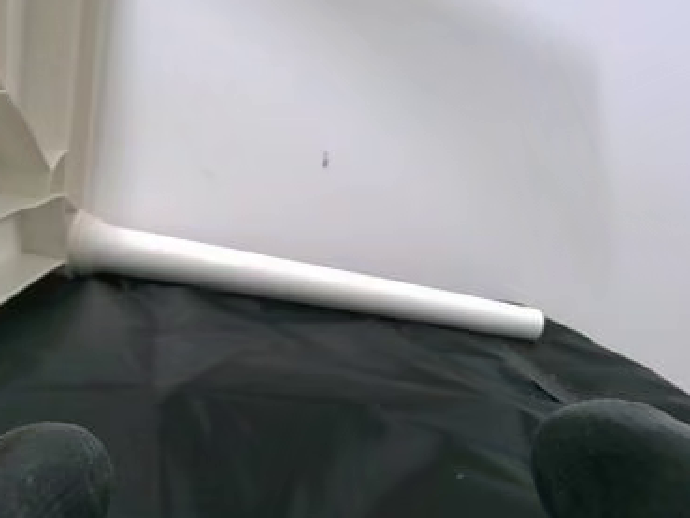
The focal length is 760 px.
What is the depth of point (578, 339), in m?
0.651
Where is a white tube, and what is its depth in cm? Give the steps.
Position in the image: (103, 247)
Endpoints: (69, 241), (536, 339)
Apparent span = sqrt((536 - 69)^2 + (339 - 241)^2) = 477 px
Physical span ≈ 38.8 cm
Distance from the camera = focal length * physical span / apparent span = 760 * 38.8 / 477 = 61.8 cm
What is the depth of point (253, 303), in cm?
60.5
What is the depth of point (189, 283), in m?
0.589
